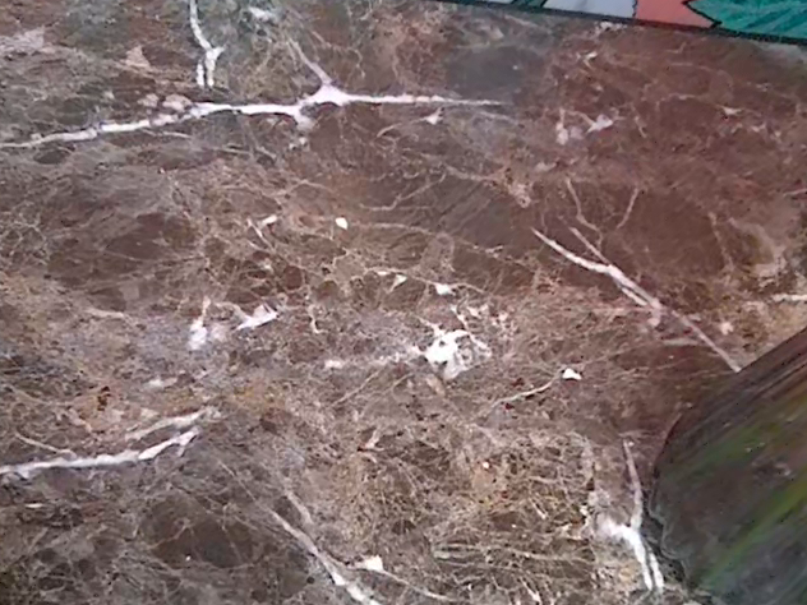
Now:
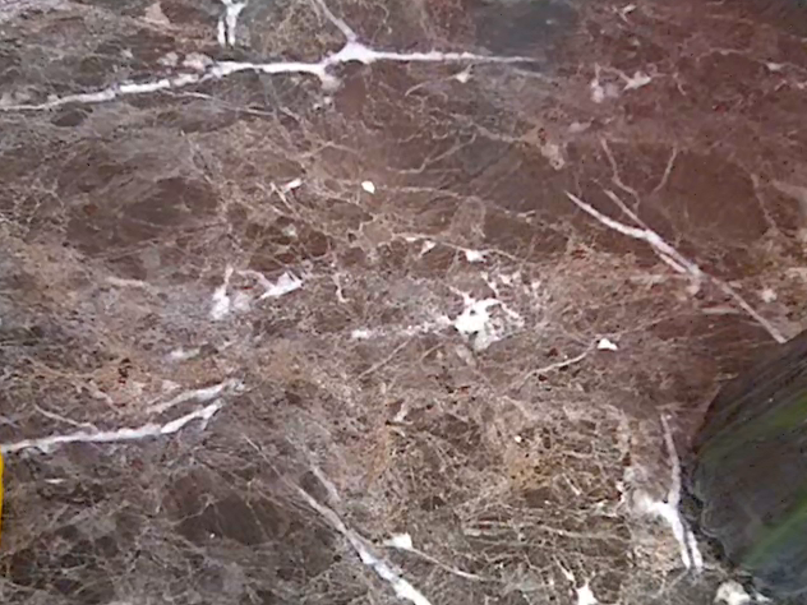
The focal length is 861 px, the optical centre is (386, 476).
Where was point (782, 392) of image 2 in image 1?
[736, 418]
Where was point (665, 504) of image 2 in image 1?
[628, 528]
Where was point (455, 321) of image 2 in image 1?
[425, 351]
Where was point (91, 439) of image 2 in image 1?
[70, 465]
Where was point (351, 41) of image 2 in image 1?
[326, 84]
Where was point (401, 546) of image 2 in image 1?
[372, 569]
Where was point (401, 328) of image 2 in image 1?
[373, 358]
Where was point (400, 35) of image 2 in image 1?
[372, 78]
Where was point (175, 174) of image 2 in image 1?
[155, 210]
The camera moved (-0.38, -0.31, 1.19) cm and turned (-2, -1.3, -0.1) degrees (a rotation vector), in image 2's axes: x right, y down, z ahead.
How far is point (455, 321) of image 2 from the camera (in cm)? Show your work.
Same point in image 1: (425, 351)
Lens distortion: small, but non-square pixels can throw off triangulation
Depth ≈ 39.9 cm
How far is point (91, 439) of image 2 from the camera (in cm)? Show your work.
Same point in image 1: (70, 465)
Lens distortion: small
Without the rotation = (70, 465) rotated by (2, 1.3, 0.1) degrees = (92, 435)
Parallax in y = 435 - 439 = -4 px, too small to triangulate
Depth ≈ 34.4 cm
